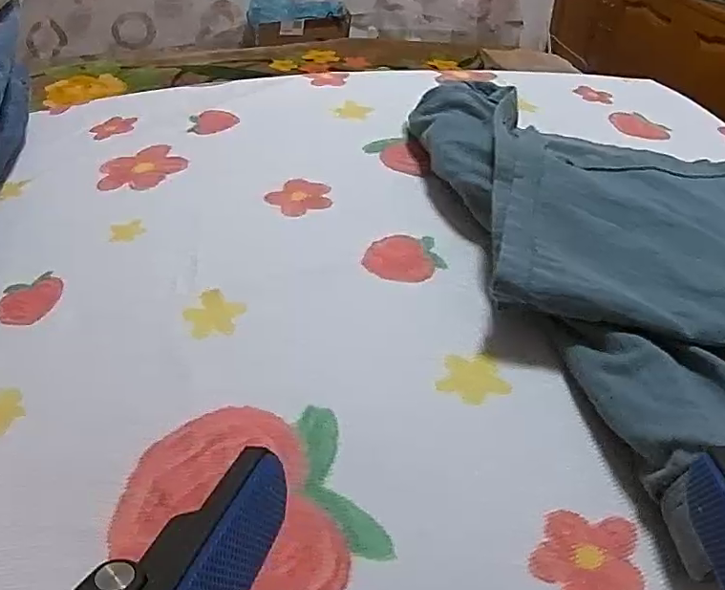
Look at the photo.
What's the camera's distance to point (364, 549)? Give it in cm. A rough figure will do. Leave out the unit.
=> 15
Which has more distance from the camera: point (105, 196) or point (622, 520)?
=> point (105, 196)
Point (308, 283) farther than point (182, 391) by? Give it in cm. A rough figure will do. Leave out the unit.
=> 4
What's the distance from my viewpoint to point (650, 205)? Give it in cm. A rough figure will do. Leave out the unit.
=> 27
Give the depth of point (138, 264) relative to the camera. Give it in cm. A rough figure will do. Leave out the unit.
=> 25
